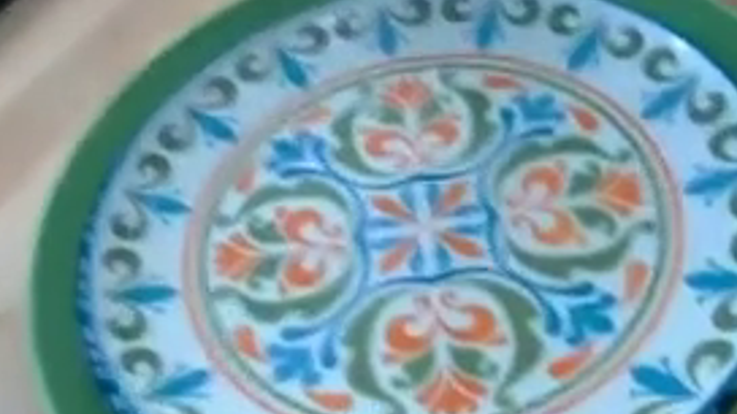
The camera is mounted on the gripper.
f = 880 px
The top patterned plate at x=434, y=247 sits 263mm from the camera.
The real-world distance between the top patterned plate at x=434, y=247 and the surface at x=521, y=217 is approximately 27mm.
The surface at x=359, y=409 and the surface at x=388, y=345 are 22mm apart.
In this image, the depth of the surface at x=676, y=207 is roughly 251mm.
